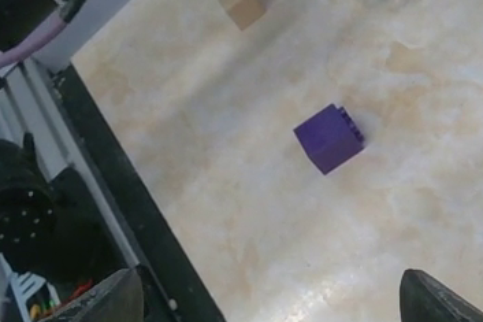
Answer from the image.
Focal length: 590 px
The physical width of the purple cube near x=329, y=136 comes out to 41 mm.
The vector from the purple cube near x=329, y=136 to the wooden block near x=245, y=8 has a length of 191 mm.
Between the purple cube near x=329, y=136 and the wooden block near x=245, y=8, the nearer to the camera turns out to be the purple cube.
